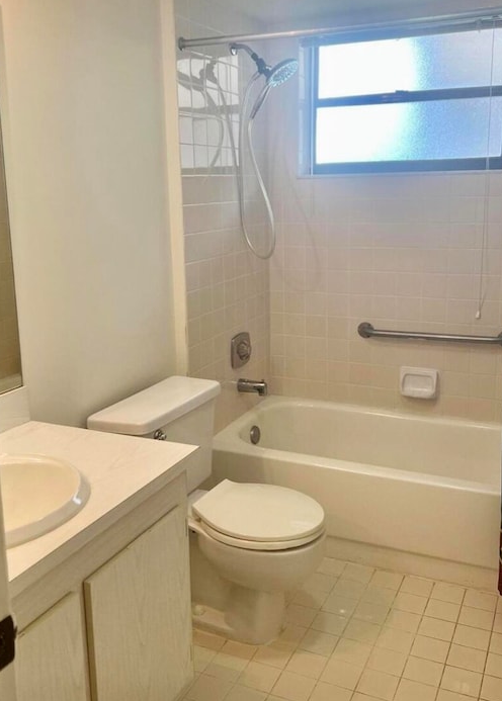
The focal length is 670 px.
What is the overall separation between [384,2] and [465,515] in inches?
80.8

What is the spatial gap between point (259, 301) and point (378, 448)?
907mm

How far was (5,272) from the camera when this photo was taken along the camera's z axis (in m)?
1.83

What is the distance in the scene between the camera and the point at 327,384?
3.37m

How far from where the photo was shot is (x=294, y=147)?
3.15 m

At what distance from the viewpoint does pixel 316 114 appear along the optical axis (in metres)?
3.16

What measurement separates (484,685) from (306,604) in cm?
66

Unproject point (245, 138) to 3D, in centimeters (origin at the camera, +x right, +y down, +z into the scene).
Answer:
(-3, -95, 295)

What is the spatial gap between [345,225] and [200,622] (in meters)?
1.83

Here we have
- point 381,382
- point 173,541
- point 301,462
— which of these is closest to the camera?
point 173,541

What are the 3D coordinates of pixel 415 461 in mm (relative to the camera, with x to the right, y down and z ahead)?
(768, 517, 3130)

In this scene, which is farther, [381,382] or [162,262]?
[381,382]

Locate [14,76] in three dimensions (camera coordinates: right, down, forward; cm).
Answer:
(-64, -74, 178)

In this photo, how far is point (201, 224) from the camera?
269cm

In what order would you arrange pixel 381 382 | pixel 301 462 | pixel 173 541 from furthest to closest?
pixel 381 382
pixel 301 462
pixel 173 541

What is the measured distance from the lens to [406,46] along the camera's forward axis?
292cm

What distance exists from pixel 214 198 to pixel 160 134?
0.40m

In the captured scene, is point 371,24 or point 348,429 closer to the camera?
point 371,24

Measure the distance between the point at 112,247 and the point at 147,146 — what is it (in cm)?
42

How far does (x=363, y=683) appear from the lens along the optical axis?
2079 millimetres

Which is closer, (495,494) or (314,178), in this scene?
(495,494)

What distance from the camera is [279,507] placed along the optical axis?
2.26 meters

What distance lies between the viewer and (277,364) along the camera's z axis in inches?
136
